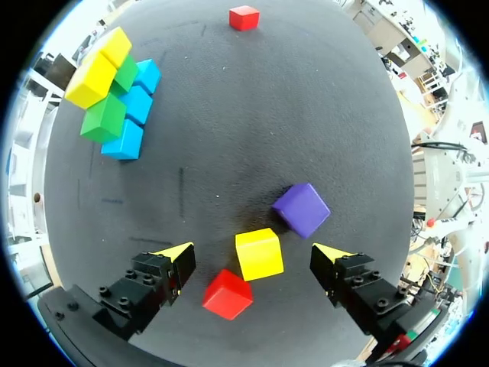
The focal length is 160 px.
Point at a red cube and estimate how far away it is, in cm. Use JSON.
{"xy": [227, 293], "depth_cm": 10.2}
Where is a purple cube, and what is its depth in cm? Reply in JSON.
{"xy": [301, 209], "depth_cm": 10.7}
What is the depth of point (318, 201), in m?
0.109
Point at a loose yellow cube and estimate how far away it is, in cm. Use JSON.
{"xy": [258, 254], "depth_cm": 10.4}
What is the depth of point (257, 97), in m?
0.138
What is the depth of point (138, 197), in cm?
12.5
